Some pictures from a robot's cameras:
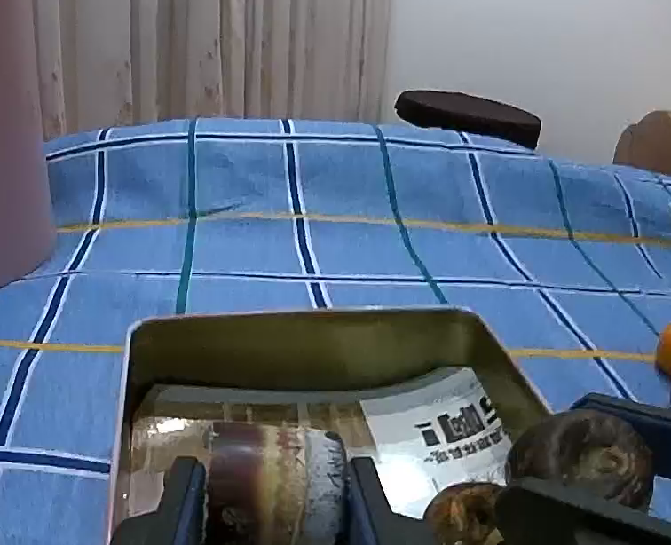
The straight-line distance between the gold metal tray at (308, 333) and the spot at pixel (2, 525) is 14 cm.
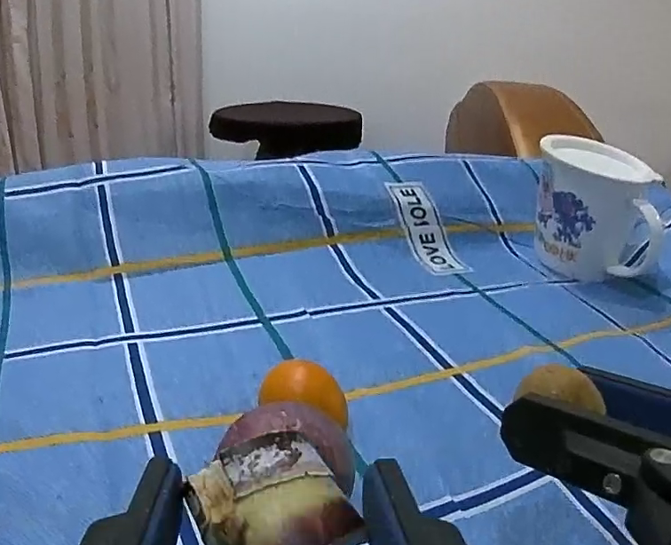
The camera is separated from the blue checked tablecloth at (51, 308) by 31 cm.
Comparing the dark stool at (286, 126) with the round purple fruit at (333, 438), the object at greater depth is the dark stool.
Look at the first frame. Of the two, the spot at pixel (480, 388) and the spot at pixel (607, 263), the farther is the spot at pixel (607, 263).
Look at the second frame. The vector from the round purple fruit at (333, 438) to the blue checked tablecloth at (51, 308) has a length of 23 cm.
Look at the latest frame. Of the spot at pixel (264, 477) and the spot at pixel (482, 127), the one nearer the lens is the spot at pixel (264, 477).
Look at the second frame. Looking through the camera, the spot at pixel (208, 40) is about 244 cm away.
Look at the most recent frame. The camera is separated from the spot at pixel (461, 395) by 26 cm.
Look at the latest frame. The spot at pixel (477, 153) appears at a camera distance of 166 cm.
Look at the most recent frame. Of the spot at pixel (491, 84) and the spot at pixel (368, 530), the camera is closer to the spot at pixel (368, 530).
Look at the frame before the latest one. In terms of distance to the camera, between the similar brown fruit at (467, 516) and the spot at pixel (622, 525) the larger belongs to the similar brown fruit at (467, 516).
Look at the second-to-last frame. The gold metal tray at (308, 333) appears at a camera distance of 23 cm.
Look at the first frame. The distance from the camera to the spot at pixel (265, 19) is 163 cm.
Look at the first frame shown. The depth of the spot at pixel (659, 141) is 150 cm.
